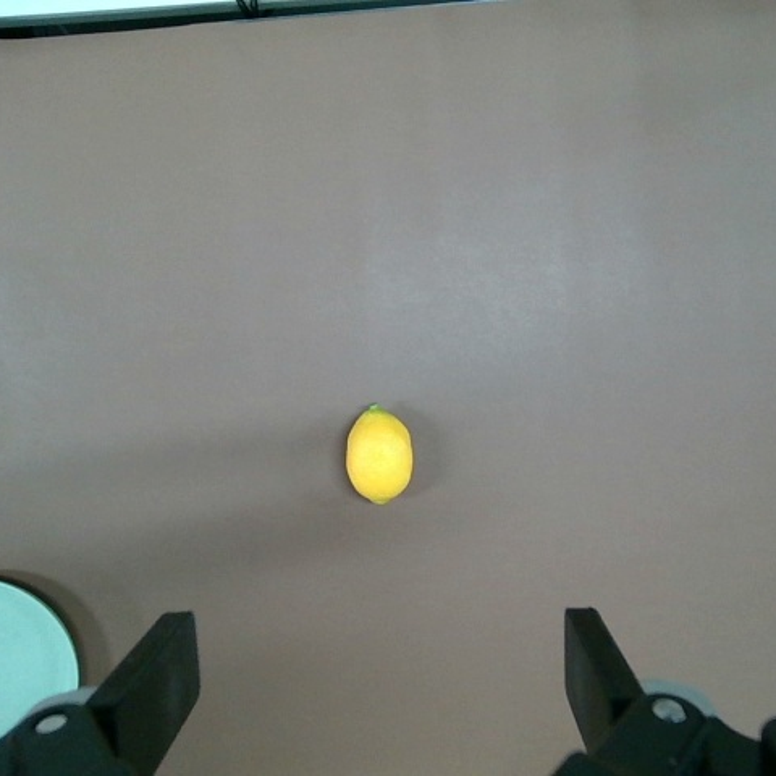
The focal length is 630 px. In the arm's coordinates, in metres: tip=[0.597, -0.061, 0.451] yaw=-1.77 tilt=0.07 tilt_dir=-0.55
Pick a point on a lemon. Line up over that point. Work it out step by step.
Lemon: at (379, 456)
Going straight down, the gripper lands at: (397, 434)
Offset right in the picture ≈ -0.018 m
Offset up in the picture ≈ -0.019 m
Picture right, in the arm's axes = (cos(yaw), sin(yaw)) = (cos(-1.77), sin(-1.77)) = (-0.198, -0.980)
Picture up, in the arm's axes = (-sin(yaw), cos(yaw)) = (0.980, -0.198)
Move = offset right × picture right + offset up × picture up = -0.018 × (-0.198, -0.980) + (-0.019) × (0.980, -0.198) = (-0.015, 0.021) m
Goal = tip + move = (0.597, -0.061) + (-0.015, 0.021) = (0.582, -0.040) m
Length of the move = √((-0.015)² + 0.021²) = 0.026 m
Lined up to begin with (within 0.02 m)? 0.026 ≥ 0.02, so no
